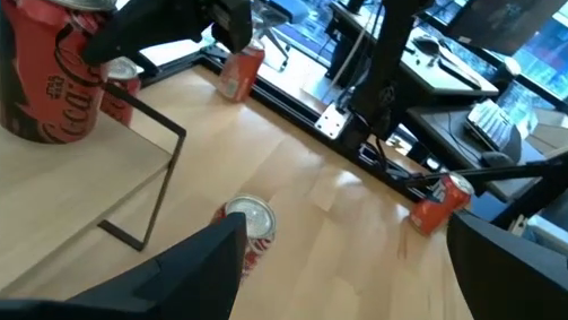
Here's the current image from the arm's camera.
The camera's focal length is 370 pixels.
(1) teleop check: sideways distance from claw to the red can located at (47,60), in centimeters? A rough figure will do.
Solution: left 18 cm
